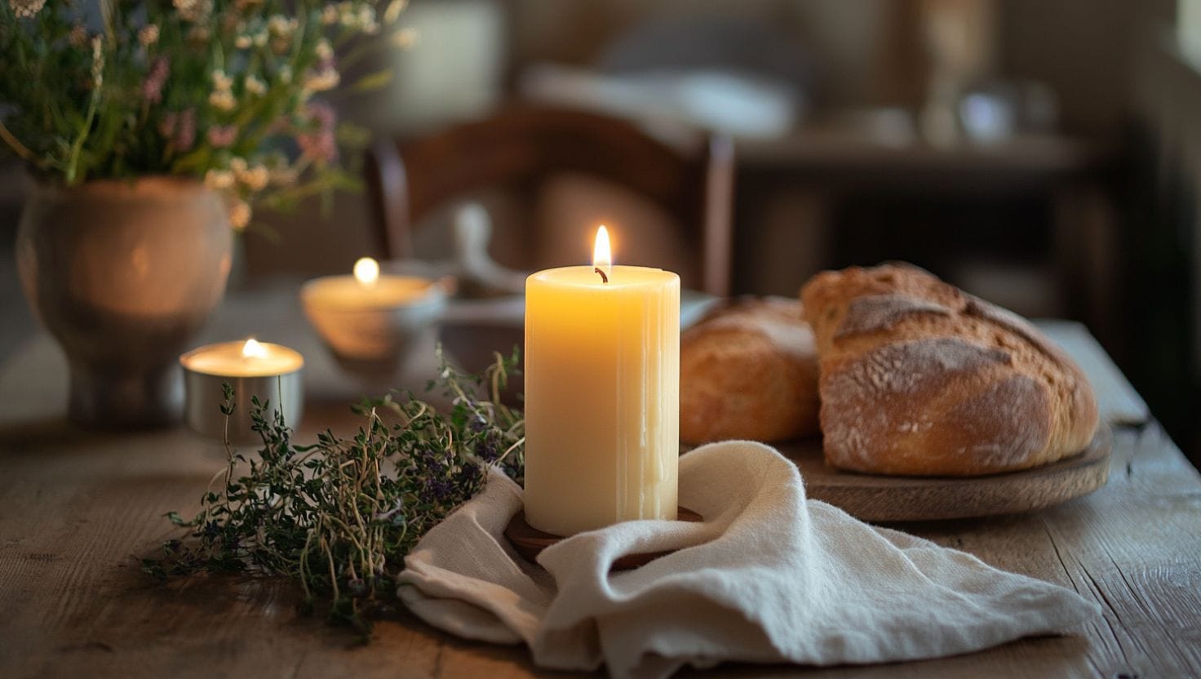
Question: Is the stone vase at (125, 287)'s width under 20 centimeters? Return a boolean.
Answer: true

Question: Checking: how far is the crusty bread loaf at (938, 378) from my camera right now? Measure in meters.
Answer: 1.022 meters

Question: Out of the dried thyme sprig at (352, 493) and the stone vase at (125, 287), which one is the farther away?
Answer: the stone vase

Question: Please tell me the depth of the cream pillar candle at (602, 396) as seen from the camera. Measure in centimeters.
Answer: 90.5 centimeters

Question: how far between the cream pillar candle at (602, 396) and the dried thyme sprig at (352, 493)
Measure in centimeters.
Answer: 13.4 centimeters

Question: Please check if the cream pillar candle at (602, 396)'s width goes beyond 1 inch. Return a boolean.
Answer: true

